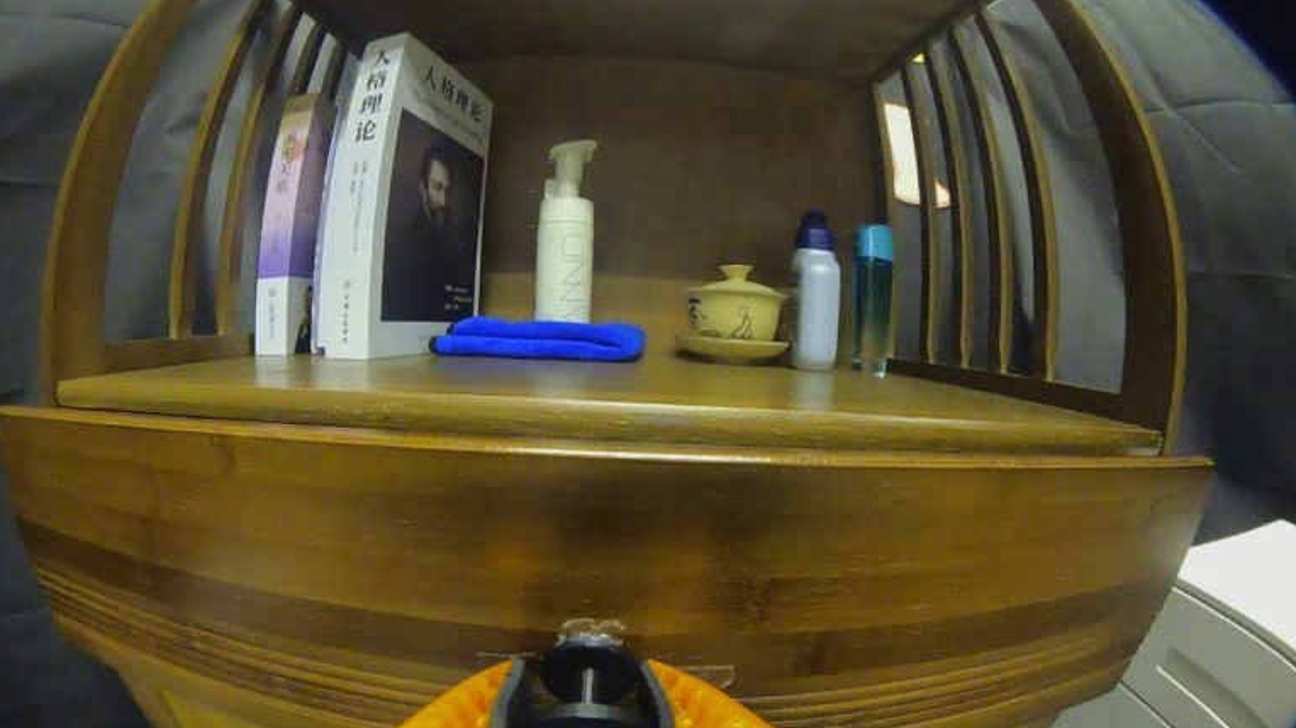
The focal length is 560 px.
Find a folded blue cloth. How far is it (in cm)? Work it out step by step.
Location: (536, 338)
Endpoints: (443, 335), (645, 344)
Apparent span = √((645 − 443)² + (344 − 335)²) = 202 px
Physical span ≈ 13.8 cm
Depth = focal length × physical span ÷ apparent span = 560 × 13.8 ÷ 202 = 38.3 cm
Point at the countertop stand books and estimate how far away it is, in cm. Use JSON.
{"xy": [397, 207], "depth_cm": 31.4}
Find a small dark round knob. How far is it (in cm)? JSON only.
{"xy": [584, 725], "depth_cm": 11.6}
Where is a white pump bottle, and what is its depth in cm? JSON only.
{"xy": [567, 236], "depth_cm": 38.8}
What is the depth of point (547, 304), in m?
0.404
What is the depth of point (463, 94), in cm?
35.5
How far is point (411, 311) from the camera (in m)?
0.353
